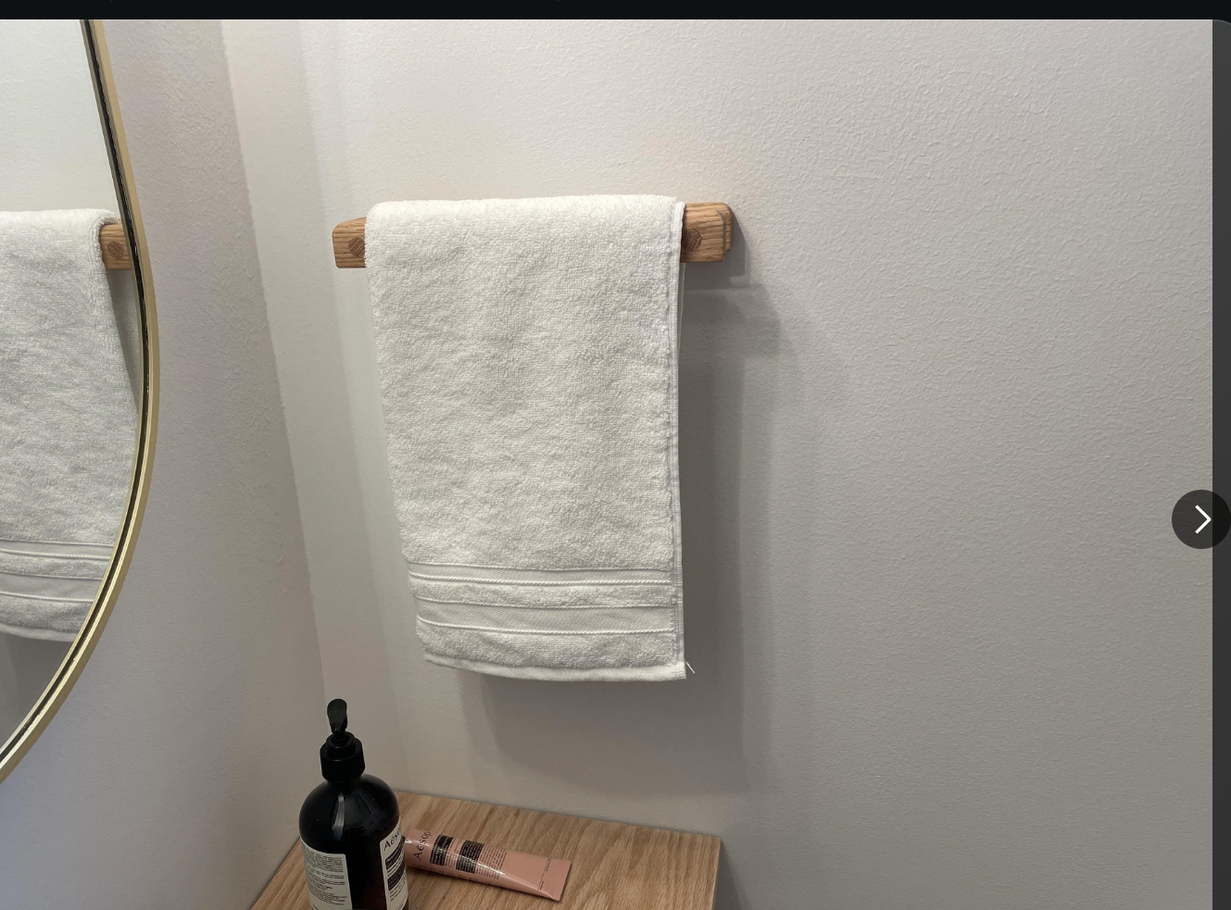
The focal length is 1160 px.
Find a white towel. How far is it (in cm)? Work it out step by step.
Pixel: (535, 428)
Edge pixels: (509, 199), (565, 679)
Size in the image = √((565 − 509)² + (679 − 199)²) = 483 px
True size ≈ 36.4 cm
Distance from the camera = focal length × true size / size in the image = 1160 × 36.4 / 483 = 87.4 cm
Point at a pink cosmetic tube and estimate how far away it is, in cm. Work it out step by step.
Pixel: (486, 864)
Edge pixels: (407, 846), (563, 880)
Size in the image = √((563 − 407)² + (880 − 846)²) = 160 px
True size ≈ 13.9 cm
Distance from the camera = focal length × true size / size in the image = 1160 × 13.9 / 160 = 100.8 cm
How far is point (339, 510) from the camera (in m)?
1.039
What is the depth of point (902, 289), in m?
0.870
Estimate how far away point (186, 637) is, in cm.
91.8
